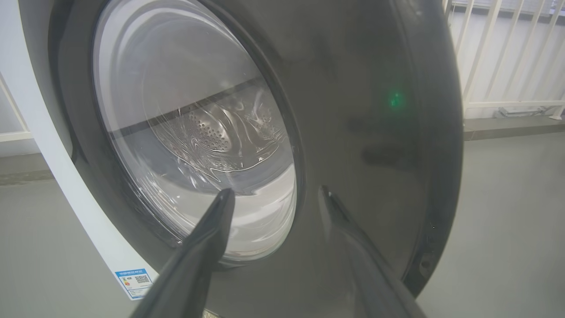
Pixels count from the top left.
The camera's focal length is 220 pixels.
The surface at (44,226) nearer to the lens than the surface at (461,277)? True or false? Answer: false
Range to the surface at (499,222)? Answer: approx. 71.6 cm
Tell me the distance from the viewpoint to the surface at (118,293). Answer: approx. 52.6 cm
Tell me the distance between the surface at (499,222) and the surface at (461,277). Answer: approx. 34.1 cm
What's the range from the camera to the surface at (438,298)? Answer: approx. 50.3 cm
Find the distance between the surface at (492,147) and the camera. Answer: approx. 124.0 cm
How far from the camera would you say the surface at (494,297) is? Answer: approx. 49.2 cm
